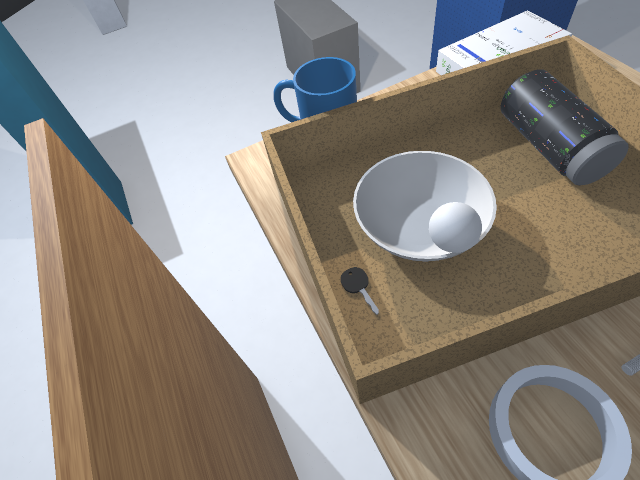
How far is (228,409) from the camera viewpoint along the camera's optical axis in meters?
0.65

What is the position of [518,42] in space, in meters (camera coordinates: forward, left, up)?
(0.580, -0.279, 0.277)

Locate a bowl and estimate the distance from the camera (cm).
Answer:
(413, 198), 48.1 cm

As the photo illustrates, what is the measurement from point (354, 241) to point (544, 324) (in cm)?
20.1

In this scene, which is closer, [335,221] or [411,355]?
[411,355]

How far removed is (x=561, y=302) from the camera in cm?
32.2

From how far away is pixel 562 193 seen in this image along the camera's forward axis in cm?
46.6

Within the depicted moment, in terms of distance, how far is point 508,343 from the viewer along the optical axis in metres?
0.37

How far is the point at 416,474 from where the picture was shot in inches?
13.06

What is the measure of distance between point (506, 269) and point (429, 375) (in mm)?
140

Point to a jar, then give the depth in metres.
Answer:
(563,127), 0.444 metres

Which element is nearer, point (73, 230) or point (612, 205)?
point (73, 230)

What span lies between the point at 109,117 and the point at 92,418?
2.13 m

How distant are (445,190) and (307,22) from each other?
4.933 ft

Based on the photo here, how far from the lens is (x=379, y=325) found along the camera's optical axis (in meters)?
0.40

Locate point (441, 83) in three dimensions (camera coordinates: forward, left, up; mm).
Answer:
(495, -146, 188)

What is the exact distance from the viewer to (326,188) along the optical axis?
512 mm

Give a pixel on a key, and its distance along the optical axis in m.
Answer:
(357, 284), 0.427 m

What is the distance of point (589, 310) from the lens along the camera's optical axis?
0.37m
